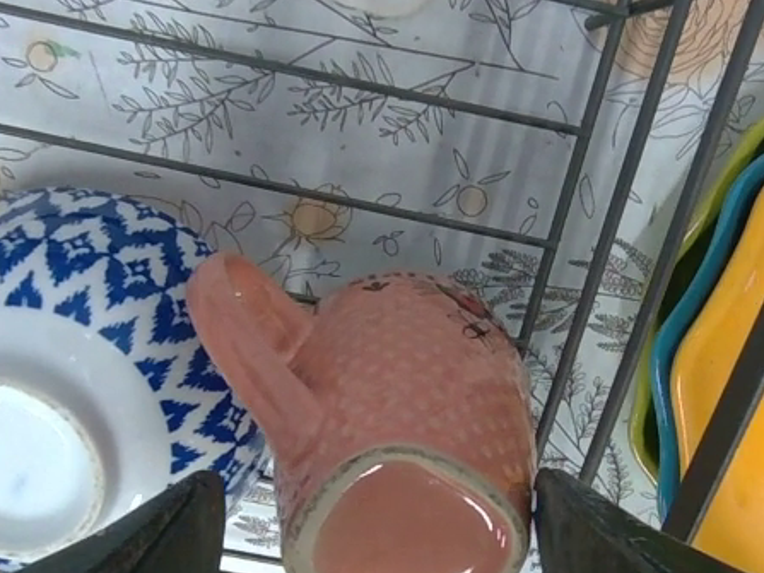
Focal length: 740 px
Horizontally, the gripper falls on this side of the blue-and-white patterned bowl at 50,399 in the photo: right
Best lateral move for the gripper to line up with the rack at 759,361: right.
